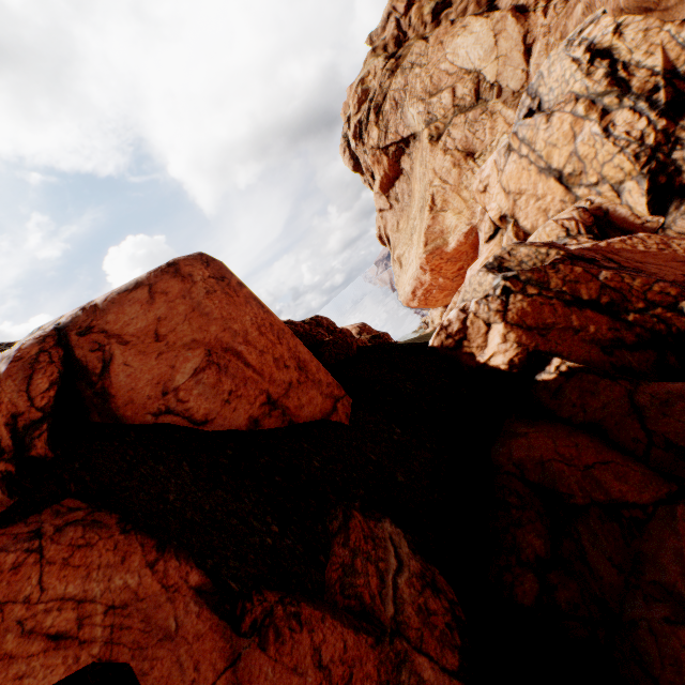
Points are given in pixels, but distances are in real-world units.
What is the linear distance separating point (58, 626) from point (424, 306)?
31.6 m

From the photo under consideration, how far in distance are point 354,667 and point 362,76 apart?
4197 centimetres

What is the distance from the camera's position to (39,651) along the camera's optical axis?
3.98 m

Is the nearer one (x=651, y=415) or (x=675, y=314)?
(x=651, y=415)

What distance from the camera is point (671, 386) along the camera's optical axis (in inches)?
256

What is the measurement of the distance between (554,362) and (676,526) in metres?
3.96

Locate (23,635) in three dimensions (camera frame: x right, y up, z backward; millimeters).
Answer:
(-3746, -3432, -4016)

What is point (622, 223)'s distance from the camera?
44.3 feet

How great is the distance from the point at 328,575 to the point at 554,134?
755 inches

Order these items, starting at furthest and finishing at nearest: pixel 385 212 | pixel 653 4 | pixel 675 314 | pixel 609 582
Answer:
1. pixel 385 212
2. pixel 653 4
3. pixel 675 314
4. pixel 609 582

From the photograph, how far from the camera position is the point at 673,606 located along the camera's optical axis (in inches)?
159

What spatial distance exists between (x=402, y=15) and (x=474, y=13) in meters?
8.04

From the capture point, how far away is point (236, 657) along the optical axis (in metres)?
4.25

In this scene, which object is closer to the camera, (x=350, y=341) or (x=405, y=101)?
(x=350, y=341)

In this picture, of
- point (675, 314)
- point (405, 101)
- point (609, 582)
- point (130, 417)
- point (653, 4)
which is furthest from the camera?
point (405, 101)

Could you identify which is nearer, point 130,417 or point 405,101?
point 130,417

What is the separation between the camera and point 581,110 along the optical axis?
1452 cm

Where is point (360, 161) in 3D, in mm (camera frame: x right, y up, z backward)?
(1950, 20029, -37812)

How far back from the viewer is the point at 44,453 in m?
5.50

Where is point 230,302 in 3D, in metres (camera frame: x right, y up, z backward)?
(-2.33, 0.84, -7.14)

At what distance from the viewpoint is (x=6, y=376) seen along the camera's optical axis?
5664mm

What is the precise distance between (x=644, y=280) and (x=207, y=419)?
11.0 meters

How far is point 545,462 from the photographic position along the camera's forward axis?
21.7ft
